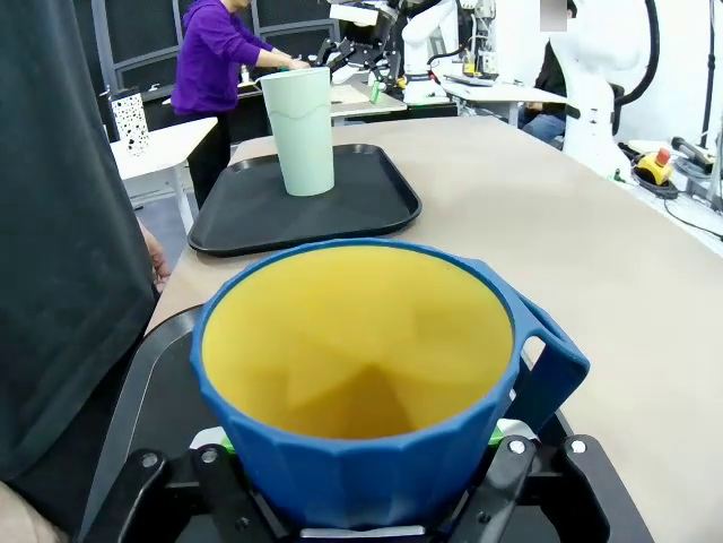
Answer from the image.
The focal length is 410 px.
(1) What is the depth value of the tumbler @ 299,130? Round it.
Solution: about 47 cm
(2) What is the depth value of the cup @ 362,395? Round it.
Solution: about 15 cm
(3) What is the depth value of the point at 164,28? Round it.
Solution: about 350 cm
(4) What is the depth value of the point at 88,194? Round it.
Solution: about 29 cm
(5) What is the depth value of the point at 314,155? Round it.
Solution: about 49 cm
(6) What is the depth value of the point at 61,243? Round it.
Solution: about 26 cm
